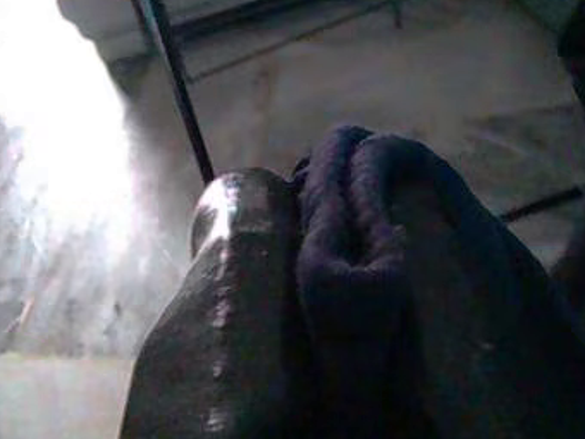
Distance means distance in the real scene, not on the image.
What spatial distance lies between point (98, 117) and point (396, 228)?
1.28 metres

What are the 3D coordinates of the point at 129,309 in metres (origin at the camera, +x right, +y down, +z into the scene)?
(-0.224, 0.122, 0.968)

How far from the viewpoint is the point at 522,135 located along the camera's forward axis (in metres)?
1.09

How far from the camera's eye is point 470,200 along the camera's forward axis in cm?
7.7

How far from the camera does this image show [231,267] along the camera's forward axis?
0.07m

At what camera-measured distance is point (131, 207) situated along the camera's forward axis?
1106 millimetres

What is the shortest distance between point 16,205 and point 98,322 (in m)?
0.31

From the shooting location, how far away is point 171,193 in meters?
1.12

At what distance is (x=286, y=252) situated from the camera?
70 millimetres

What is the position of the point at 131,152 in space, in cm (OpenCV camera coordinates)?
(-27.9, -11.7, 120.2)

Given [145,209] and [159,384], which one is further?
[145,209]

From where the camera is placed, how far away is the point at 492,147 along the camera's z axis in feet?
3.53

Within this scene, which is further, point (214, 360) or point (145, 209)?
point (145, 209)

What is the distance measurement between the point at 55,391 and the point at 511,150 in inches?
28.78

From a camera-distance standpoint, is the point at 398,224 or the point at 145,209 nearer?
the point at 398,224

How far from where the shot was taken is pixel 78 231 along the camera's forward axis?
1084 mm

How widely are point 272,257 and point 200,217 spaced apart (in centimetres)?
1.8

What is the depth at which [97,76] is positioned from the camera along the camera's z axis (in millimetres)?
1380

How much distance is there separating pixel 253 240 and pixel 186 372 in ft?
0.05

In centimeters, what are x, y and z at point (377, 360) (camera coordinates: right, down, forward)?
(0.7, 1.2, 6.3)
